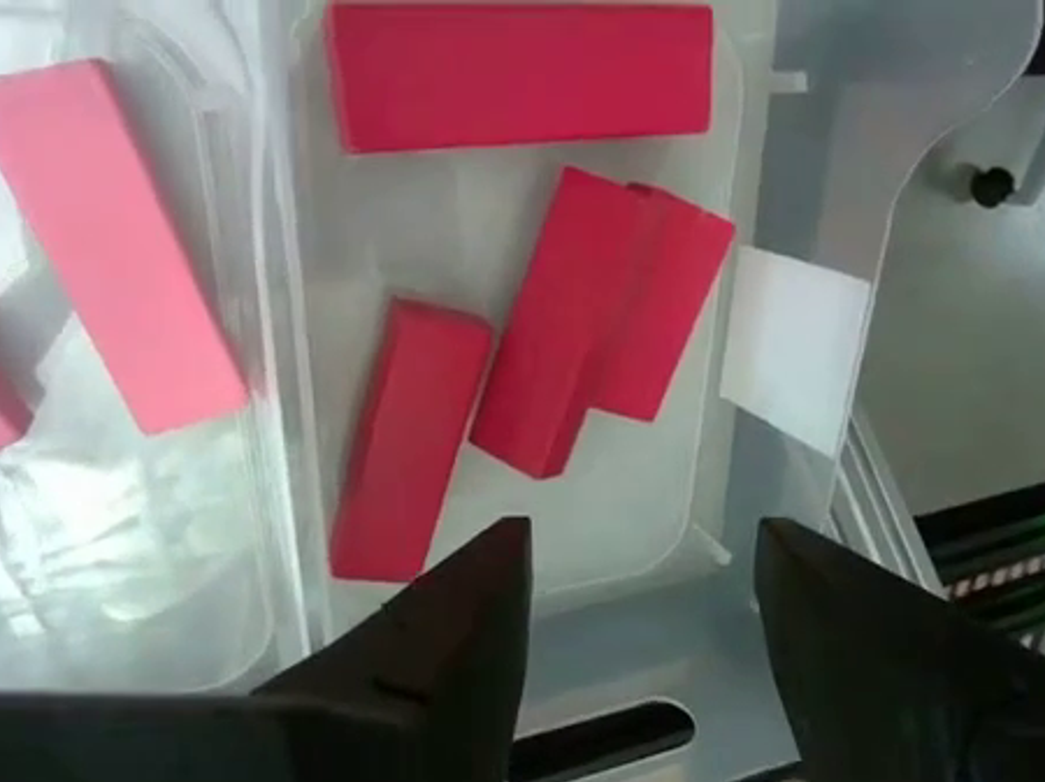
Q1. If I pad the canvas so the pink block at (x=47, y=112) ends up centred, which side needs no padding, left or right?
A1. right

Q2. If the box drawn around the pink block at (x=47, y=112) is expanded until it covers the red wedge block at (x=693, y=240) too, which vertical edge of the box stays where it was, the right or left one?
A2. left

